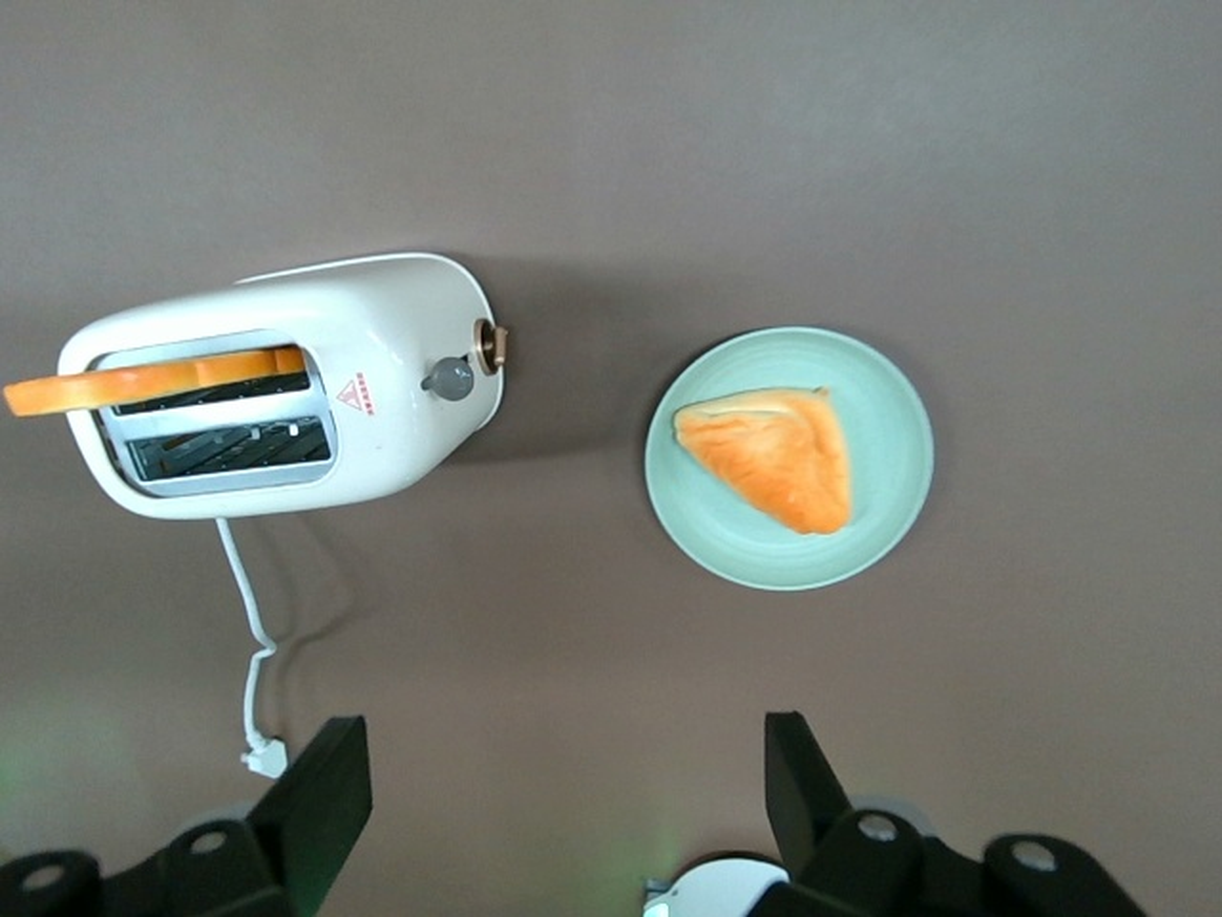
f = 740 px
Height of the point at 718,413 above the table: 2 cm
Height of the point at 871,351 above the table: 2 cm
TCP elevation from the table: 40 cm
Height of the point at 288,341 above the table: 16 cm
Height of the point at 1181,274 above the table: 0 cm
